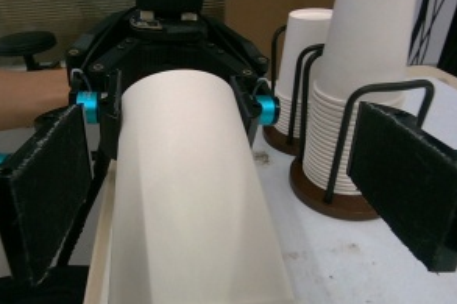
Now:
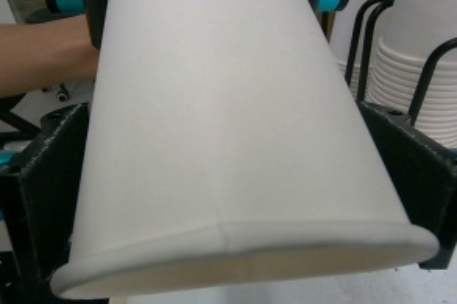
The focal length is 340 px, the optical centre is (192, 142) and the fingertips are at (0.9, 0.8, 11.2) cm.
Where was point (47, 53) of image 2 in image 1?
[30, 101]
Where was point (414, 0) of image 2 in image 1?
[336, 53]
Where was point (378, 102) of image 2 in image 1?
[315, 134]
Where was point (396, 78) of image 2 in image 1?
[328, 115]
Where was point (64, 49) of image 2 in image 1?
[47, 99]
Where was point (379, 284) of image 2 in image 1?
[317, 290]
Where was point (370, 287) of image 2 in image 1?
[309, 293]
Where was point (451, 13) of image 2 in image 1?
[363, 64]
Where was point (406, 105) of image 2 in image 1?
[335, 139]
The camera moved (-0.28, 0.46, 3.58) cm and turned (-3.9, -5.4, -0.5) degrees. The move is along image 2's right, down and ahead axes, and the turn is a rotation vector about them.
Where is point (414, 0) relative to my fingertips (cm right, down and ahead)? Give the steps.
Same point in image 1: (336, 53)
Lens distortion: small
Without the rotation = (336, 53) rotated by (3.9, 5.4, 0.5) degrees = (380, 24)
Disparity in x = 380 − 414 = -34 px
Pixels from centre = 380 − 192 = 188 px
Depth = (focal length × move right − pixels from centre × move ahead) / disparity = (340 × (-0.28) − 188 × 3.58) / (-34) = (-95.2 − 673.04) / (-34) = -768.24 / (-34) = 22.6 cm
Right of the camera ≈ 14.9 cm
Down from the camera ≈ -9.6 cm
Offset = (right, down, depth) − fingertips = (14.9, -9.6, 22.6) − (0.9, 0.8, 11.2) = (14.0, -10.4, 11.4) cm
Would closing now pinch that exact spot? no
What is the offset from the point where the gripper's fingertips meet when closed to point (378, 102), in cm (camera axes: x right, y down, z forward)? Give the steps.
Same point in image 1: (315, 134)
Lens distortion: small
Without the rotation = (315, 134) rotated by (3.9, 5.4, 0.5) degrees = (353, 111)
Disparity in x = 353 − 378 = -25 px
Pixels from centre = 353 − 192 = 161 px
Depth = (focal length × move right − pixels from centre × move ahead) / disparity = (340 × (-0.28) − 161 × 3.58) / (-25) = (-95.2 − 576.38) / (-25) = -671.58 / (-25) = 26.9 cm
Right of the camera = (x − centre x) × depth / focal length = (378 − 192) × 26.9 / 340 = 14.7 cm
Down from the camera = (y − centre y) × depth / focal length = (102 − 142) × 26.9 / 340 = -3.2 cm
Offset = (right, down, depth) − fingertips = (14.7, -3.2, 26.9) − (0.9, 0.8, 11.2) = (13.8, -4.0, 15.7) cm
Would closing now pinch that exact spot? no
